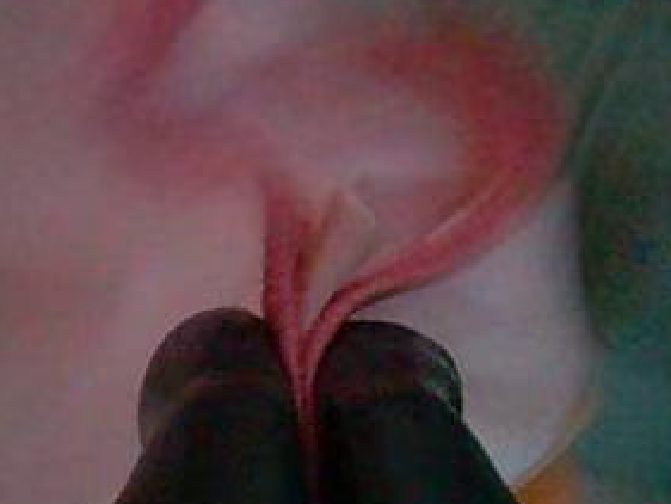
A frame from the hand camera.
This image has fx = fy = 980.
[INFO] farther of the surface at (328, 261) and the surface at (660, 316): the surface at (660, 316)
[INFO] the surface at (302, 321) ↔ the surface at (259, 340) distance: 0.6cm
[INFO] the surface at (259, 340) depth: 8.1cm
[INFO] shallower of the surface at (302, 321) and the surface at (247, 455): the surface at (247, 455)
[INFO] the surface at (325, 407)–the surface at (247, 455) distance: 1.3cm
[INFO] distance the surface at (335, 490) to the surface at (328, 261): 2.8cm
